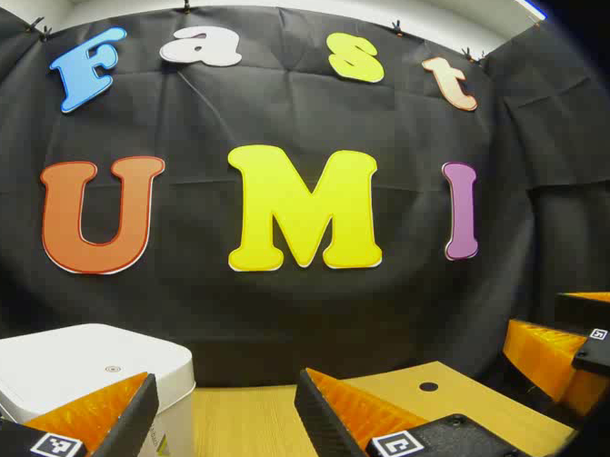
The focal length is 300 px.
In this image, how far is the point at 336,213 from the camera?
63.0cm

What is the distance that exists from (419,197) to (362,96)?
1.117 ft

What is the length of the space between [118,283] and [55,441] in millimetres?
536

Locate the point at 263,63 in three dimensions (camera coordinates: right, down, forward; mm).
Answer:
(-78, -507, 661)

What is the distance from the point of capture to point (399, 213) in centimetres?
68.2

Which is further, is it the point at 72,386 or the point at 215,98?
the point at 215,98

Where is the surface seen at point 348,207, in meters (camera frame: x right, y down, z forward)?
(0.098, -0.053, 0.641)

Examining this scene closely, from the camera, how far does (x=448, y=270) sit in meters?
0.700

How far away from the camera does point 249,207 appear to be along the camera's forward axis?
0.578 meters

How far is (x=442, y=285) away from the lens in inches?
27.25

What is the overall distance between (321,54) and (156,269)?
2.621 ft

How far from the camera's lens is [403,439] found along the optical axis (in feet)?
0.218

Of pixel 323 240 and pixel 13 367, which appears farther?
pixel 323 240

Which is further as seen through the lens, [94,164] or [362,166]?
[362,166]

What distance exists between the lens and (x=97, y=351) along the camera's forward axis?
20.2 centimetres

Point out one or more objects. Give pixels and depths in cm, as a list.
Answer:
- wooden desktop (235,431): 39.9 cm
- white garbage bin (90,377): 14.7 cm

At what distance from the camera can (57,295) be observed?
42.9 centimetres

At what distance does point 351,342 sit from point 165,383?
0.506 meters
